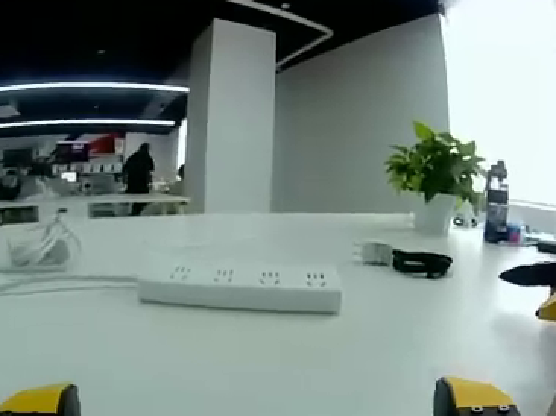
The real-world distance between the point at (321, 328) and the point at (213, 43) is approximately 3.1 m.
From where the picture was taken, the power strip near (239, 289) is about 0.3 m away.
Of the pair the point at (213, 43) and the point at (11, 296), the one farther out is the point at (213, 43).
